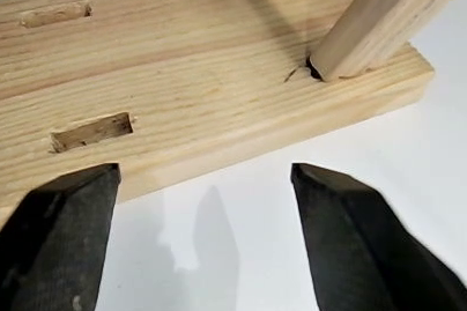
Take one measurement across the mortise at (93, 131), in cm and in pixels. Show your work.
Actual size ~ 3.6 cm
Opposite edges: (52, 142), (130, 122)
Size in pixels = sqrt((130 - 52)**2 + (142 - 122)**2) = 81 px
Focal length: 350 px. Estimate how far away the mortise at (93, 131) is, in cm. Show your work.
Depth = focal length * actual size / size in pixels = 350 * 3.6 / 81 = 15.6 cm
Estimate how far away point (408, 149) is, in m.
0.193
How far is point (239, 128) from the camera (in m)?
0.165
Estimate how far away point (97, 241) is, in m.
0.088
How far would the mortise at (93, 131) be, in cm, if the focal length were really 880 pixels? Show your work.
Depth = focal length * actual size / size in pixels = 880 * 3.6 / 81 = 39.1 cm
